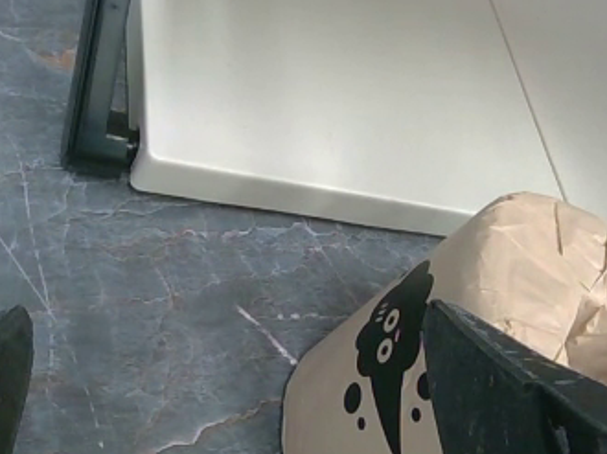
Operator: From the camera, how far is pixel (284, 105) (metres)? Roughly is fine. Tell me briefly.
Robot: 0.32 meters.
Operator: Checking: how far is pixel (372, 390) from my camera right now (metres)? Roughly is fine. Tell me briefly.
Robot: Looks like 0.23 meters.
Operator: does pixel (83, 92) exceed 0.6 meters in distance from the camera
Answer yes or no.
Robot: No
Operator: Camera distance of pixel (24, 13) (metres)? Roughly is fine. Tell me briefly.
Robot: Approximately 0.31 meters.
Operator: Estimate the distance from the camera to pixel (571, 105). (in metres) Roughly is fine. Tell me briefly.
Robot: Around 0.44 meters.
